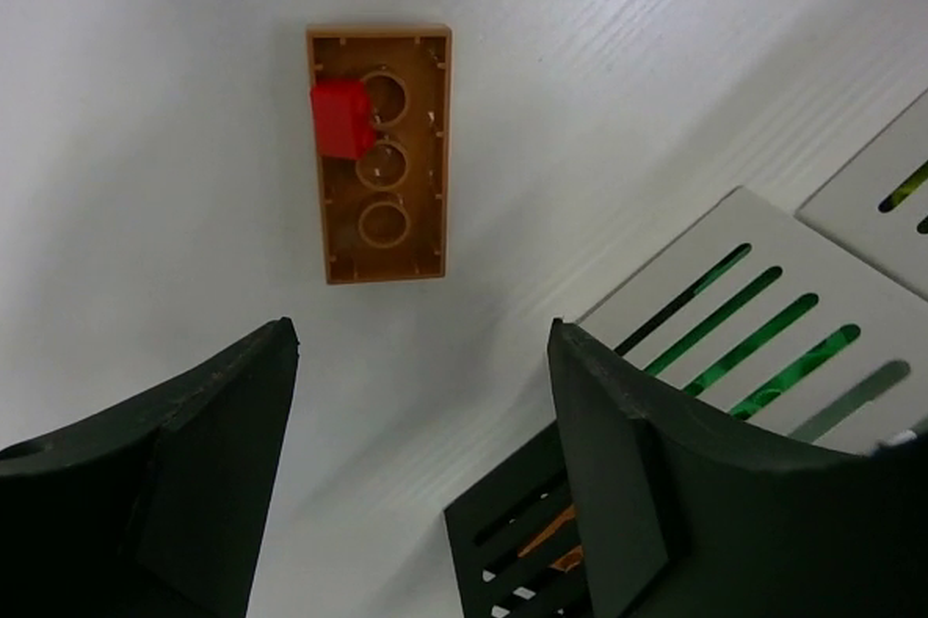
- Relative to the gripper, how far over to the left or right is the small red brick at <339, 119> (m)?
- Left: 0.017 m
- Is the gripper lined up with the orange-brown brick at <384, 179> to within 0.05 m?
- Yes
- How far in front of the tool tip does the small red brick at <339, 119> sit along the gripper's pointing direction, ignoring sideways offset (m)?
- 0.029 m
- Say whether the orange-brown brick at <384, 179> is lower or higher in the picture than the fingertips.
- Higher
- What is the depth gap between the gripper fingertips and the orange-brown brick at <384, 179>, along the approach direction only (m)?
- 0.031 m
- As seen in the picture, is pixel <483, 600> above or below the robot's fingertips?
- Below
